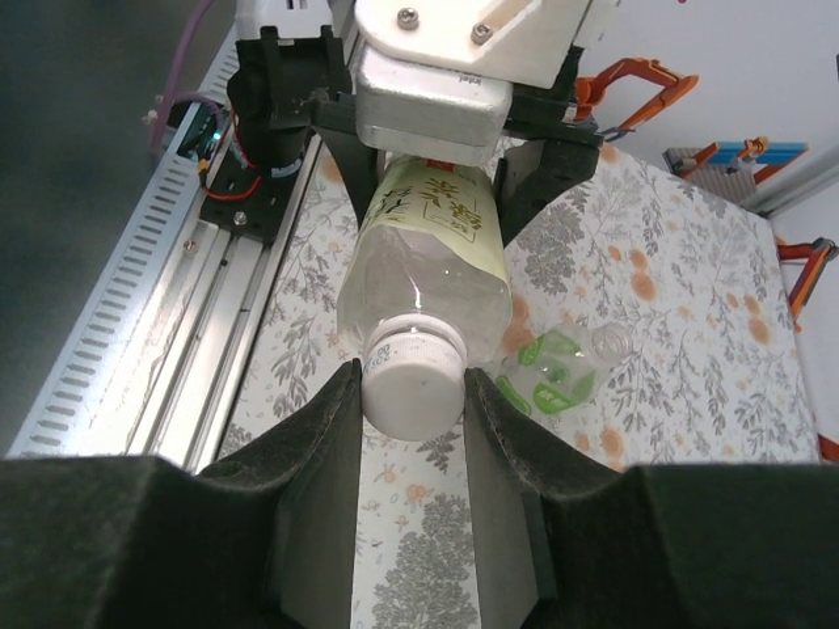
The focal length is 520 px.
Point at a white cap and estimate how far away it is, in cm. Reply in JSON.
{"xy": [414, 361], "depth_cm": 13.7}
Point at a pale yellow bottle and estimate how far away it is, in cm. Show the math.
Location: (424, 300)
Endpoints: (347, 275), (506, 325)
Apparent size = √((506 − 347)² + (325 − 275)²) = 167 px
True size ≈ 5.8 cm
Distance = focal length × true size ÷ apparent size = 520 × 5.8 ÷ 167 = 18.1 cm
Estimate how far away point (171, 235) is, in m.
0.454
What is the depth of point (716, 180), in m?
0.871
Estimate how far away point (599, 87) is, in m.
0.751
